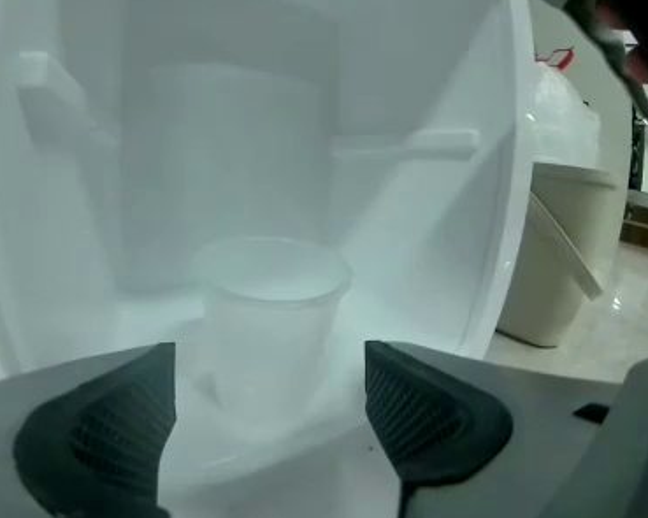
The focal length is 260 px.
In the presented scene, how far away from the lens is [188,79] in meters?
0.157

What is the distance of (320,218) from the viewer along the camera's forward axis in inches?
10.76

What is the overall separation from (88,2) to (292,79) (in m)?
0.180

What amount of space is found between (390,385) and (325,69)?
260 millimetres

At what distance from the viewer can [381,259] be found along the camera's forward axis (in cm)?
25.1

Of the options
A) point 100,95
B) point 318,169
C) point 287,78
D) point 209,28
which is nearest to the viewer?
point 100,95

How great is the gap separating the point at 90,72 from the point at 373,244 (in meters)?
0.276

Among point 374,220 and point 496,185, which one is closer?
point 496,185

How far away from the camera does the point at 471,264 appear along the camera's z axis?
18.8cm

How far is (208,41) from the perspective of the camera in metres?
0.153

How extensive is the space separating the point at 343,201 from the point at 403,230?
0.070 m

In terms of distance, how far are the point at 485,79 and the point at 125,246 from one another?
0.292 metres

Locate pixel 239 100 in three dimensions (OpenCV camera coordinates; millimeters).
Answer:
(-67, -131, 187)

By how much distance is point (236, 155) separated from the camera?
20.3cm

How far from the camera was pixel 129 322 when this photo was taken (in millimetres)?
200

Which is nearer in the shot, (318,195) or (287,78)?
(287,78)

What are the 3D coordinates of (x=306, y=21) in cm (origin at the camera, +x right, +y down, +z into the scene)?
(-0.7, -22.0, 19.0)

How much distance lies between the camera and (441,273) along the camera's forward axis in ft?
0.685

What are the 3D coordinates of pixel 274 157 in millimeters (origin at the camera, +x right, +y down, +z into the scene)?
(-43, -92, 223)

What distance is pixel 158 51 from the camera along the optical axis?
13.5 cm

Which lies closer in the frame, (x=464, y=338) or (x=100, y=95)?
(x=100, y=95)

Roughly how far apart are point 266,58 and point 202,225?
15.8 cm

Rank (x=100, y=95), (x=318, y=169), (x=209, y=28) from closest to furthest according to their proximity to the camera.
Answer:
(x=100, y=95), (x=209, y=28), (x=318, y=169)
